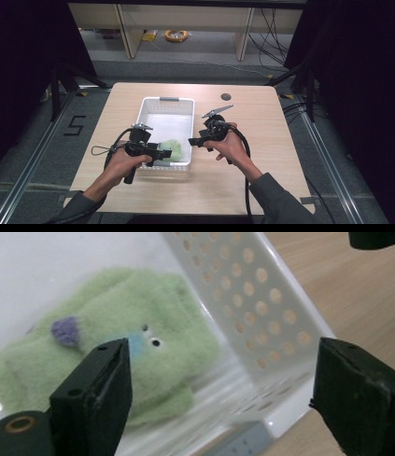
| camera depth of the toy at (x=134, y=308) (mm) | 171 |
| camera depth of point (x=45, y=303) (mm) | 206 |
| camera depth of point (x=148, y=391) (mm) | 165 |
